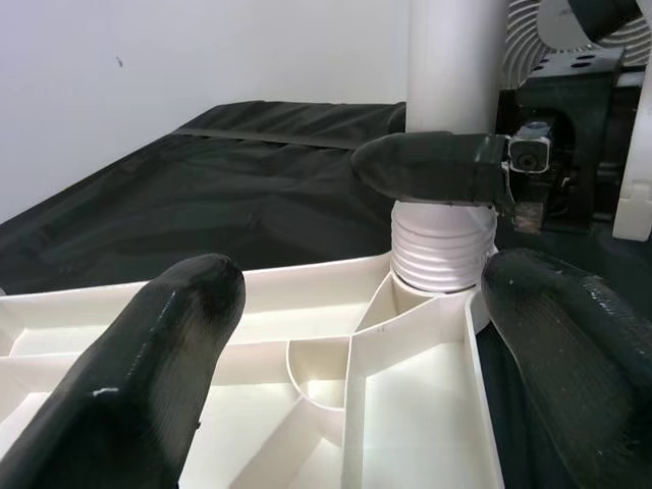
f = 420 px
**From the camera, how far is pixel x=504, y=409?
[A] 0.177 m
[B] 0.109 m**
[A]

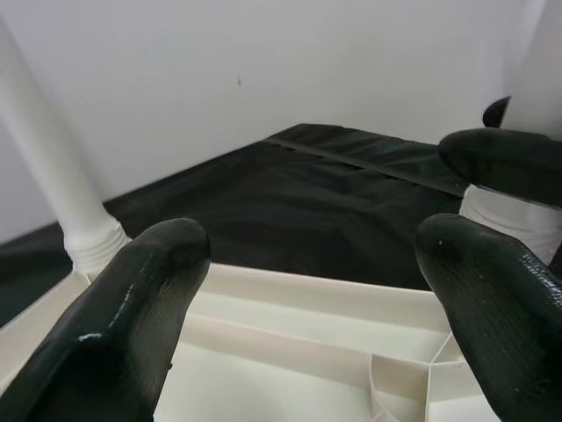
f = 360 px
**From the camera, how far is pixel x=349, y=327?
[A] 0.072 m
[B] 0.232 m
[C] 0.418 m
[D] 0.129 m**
[B]

